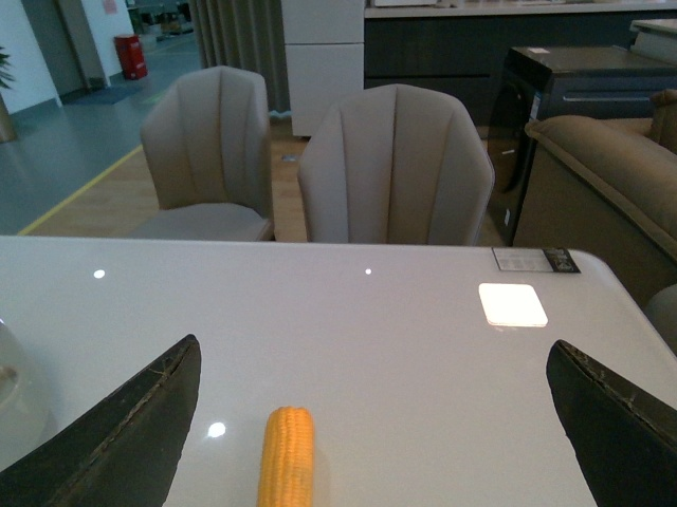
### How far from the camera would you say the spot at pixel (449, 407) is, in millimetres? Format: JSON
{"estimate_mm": 507}

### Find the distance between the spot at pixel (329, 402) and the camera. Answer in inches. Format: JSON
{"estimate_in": 20.0}

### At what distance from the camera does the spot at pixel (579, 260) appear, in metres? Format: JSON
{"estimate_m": 0.778}

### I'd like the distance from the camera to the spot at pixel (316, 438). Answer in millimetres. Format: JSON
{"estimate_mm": 459}

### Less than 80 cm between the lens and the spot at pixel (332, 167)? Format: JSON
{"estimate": false}

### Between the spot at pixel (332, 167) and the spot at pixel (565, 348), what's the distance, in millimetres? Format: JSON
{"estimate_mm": 985}

